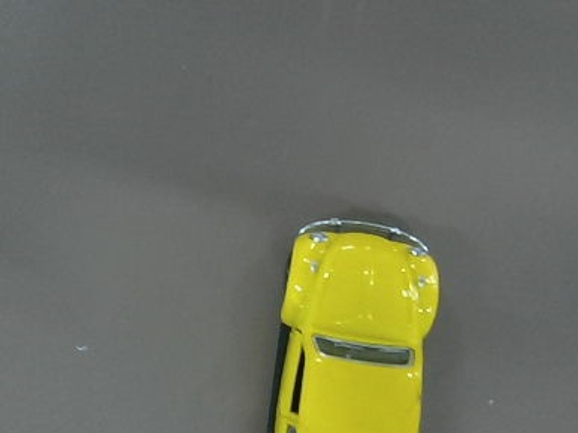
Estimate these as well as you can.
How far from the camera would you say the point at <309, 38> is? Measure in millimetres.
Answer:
253
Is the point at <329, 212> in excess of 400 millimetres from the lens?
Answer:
no
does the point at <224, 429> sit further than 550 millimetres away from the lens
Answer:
no
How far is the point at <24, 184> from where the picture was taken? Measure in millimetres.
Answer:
235
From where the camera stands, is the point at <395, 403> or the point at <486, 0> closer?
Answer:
point at <395, 403>
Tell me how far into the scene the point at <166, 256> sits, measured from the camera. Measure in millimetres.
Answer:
237
